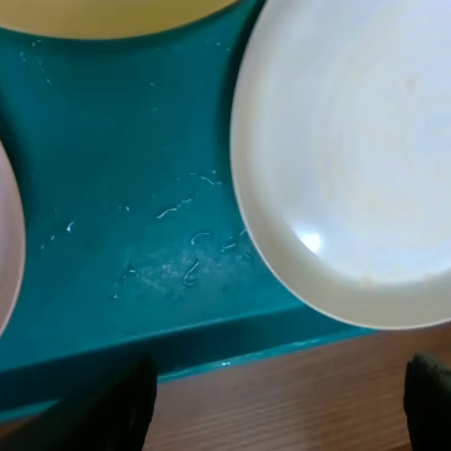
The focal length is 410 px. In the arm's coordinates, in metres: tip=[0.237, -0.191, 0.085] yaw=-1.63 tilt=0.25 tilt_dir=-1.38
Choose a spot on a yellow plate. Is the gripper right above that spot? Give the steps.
Yellow plate: pixel (80, 19)
Where the gripper would land: (228, 224)
Error right in the image ~ -0.046 m
Error up in the image ~ 0.079 m
Image right, in the arm's axes = (cos(yaw), sin(yaw)) = (cos(-1.63), sin(-1.63)) = (-0.059, -0.998)
Image up, in the arm's axes = (-sin(yaw), cos(yaw)) = (0.998, -0.059)
Move = error right * image right + error up * image up = -0.046 * (-0.059, -0.998) + 0.079 * (0.998, -0.059) = (0.082, 0.041) m
New position = tip + move = (0.237, -0.191) + (0.082, 0.041) = (0.319, -0.150) m
Length of the move = sqrt(0.082**2 + 0.041**2) = 0.092 m
Lined up (within 0.02 m)? 0.092 >= 0.02, so no
